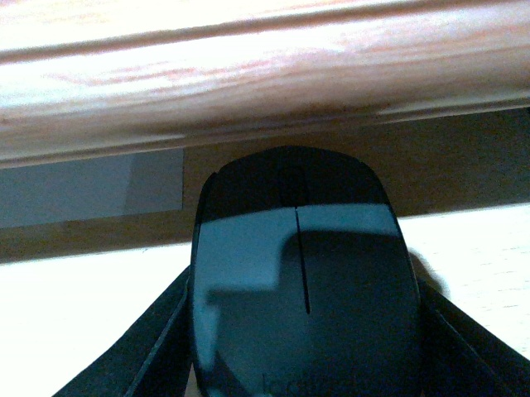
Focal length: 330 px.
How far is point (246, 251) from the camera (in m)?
0.085
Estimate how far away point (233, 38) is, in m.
0.052
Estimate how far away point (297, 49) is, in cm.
5.2
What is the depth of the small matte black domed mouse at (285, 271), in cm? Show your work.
True size: about 5.6 cm
Edge pixels: (191, 271), (412, 271)
Size in pixels = 412 - 191 = 221 px
Depth = focal length * true size / size in pixels = 330 * 5.6 / 221 = 8.4 cm
